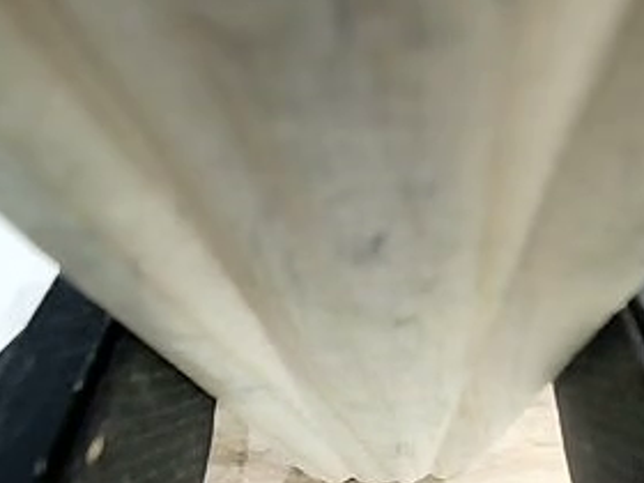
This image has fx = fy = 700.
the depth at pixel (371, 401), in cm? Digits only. 7.6
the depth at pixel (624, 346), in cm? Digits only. 6.3
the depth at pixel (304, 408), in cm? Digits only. 8.0
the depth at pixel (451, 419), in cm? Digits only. 8.2
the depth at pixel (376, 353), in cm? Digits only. 6.8
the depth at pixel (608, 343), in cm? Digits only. 6.6
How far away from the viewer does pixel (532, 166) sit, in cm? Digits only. 5.2
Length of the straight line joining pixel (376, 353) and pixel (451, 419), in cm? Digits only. 1.9
